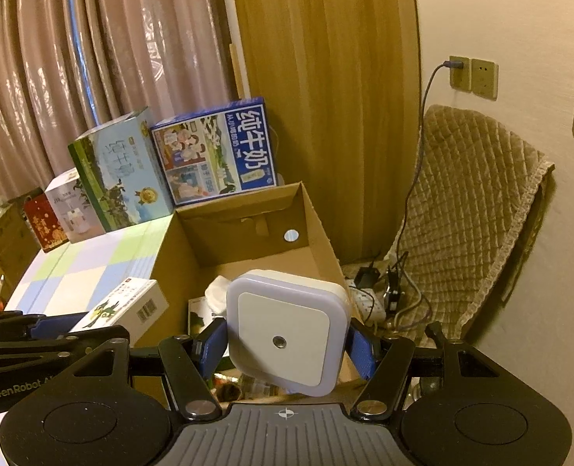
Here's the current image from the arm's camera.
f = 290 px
> Distance, the surface at x=181, y=13 to the surface at x=262, y=235 (metres)? No need to be exact. Number only.
1.41
> The surface at x=174, y=355 — depth (metres)? No need to be exact. Number only.
0.08
> Tell me by how much the surface at x=394, y=119 is farther from the camera than the surface at x=262, y=235. Answer in metres. No need to be exact. Number only.
0.30
